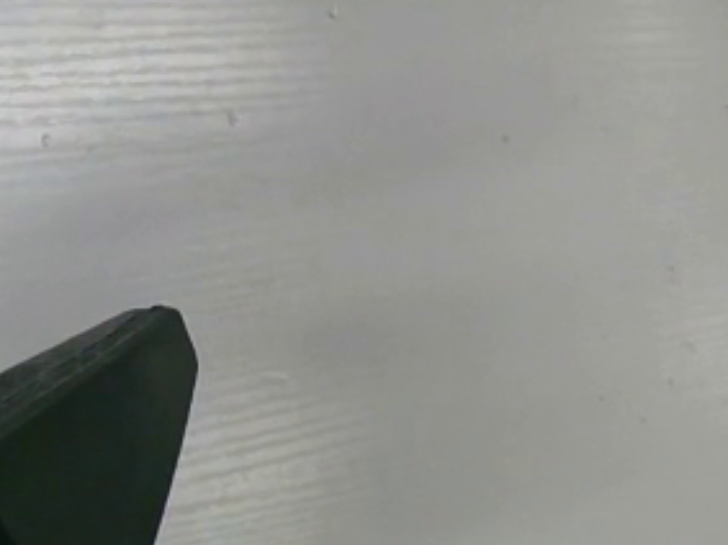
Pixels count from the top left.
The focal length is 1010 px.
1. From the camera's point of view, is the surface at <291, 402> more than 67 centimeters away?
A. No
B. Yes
A
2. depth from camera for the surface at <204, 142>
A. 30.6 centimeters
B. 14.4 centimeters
A
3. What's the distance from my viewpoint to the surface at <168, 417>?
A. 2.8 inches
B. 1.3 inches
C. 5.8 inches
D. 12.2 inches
C
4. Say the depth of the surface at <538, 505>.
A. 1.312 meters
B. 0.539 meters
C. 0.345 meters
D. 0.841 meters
C
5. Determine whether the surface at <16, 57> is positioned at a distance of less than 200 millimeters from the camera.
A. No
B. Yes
A
